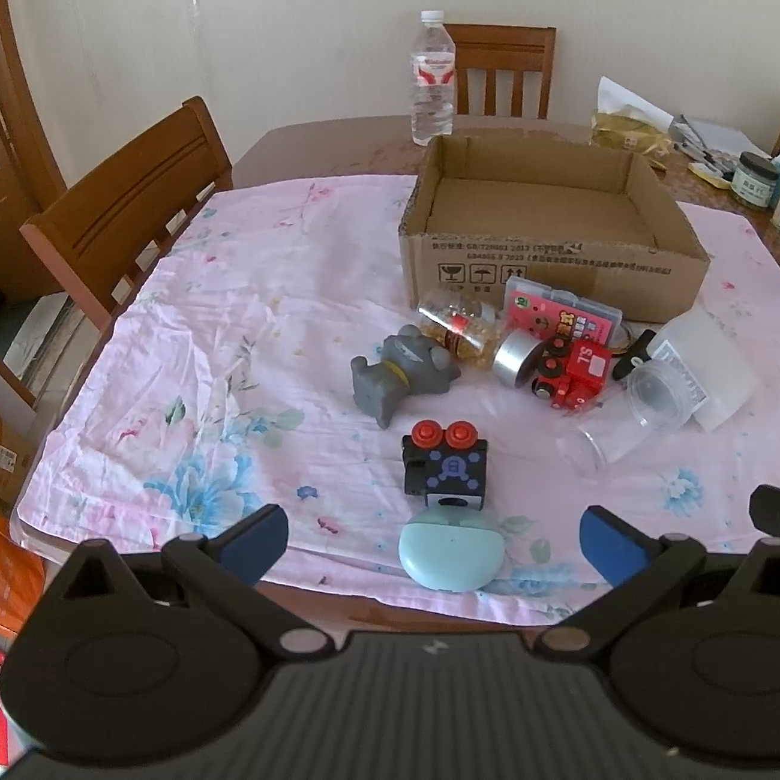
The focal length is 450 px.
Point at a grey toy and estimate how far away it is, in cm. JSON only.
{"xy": [414, 364], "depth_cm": 29.6}
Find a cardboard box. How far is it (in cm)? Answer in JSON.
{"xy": [584, 220], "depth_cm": 44.4}
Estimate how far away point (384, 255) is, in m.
0.42
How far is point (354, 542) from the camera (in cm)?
25.8
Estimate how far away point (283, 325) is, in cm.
36.6
